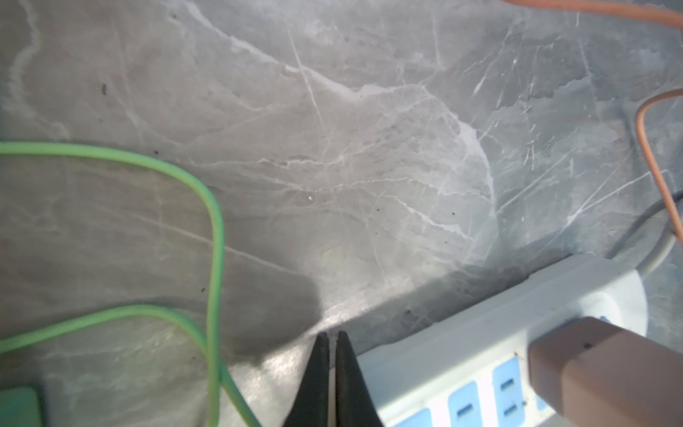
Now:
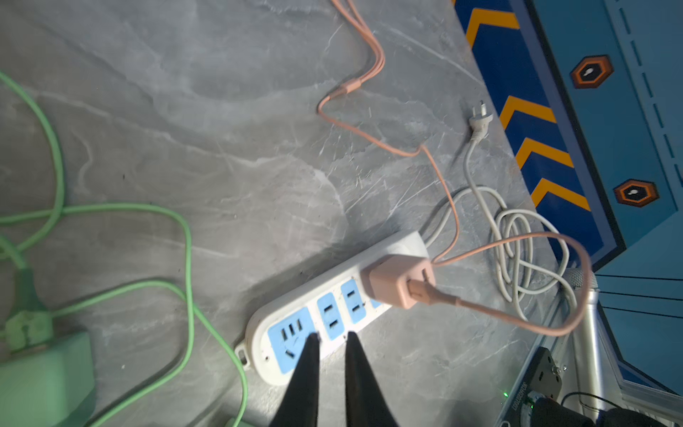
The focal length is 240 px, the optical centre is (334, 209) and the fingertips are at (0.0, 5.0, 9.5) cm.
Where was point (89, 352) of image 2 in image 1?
[37, 420]
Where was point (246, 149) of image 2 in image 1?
[344, 63]
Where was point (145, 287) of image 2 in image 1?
[140, 316]
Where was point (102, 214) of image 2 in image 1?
[61, 164]
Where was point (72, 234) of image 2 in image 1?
[4, 200]
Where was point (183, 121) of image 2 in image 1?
out of view
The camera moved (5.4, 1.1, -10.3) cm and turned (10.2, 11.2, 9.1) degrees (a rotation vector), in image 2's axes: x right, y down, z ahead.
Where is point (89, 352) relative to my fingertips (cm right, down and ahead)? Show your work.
Same point in image 1: (37, 420)
Lens distortion: small
Without the rotation = (37, 420) rotated by (-10.2, -11.2, -9.1) degrees = (-182, 722)
Parallax in y = 722 - 352 = 370 px
Pixels from centre = 722 - 209 = 513 px
Depth = (focal length × move down - pixels from centre × move ahead) / parallax = (240 × 1.1 - 513 × (-10.3)) / 370 = (264 - (-5283.9)) / 370 = 5547.9 / 370 = 15.0 cm
Right of the camera ≈ -15.4 cm
Down from the camera ≈ 8.4 cm
From the fingertips = (right, down, depth) - fingertips = (-15.4, 8.4, 15.0) - (0.0, 5.0, 9.5) = (-15.4, 3.4, 5.5) cm
Would closing now pinch that exact spot? no
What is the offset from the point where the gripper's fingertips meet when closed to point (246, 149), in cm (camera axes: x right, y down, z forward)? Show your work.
Same point in image 1: (344, 63)
Lens distortion: small
Without the rotation = (344, 63) rotated by (-10.2, -11.2, -9.1) degrees = (279, 118)
Parallax in x = 279 - 246 = 33 px
Pixels from centre = 279 - 334 = -55 px
Depth = (focal length × move right - pixels from centre × move ahead) / parallax = (240 × 5.4 - (-55) × (-10.3)) / 33 = (1296 - 566.5) / 33 = 729.5 / 33 = 22.1 cm
Right of the camera ≈ -8.2 cm
Down from the camera ≈ -5.1 cm
From the fingertips = (right, down, depth) - fingertips = (-8.2, -5.1, 22.1) - (0.0, 5.0, 9.5) = (-8.2, -10.1, 12.6) cm
Would closing now pinch that exact spot? no
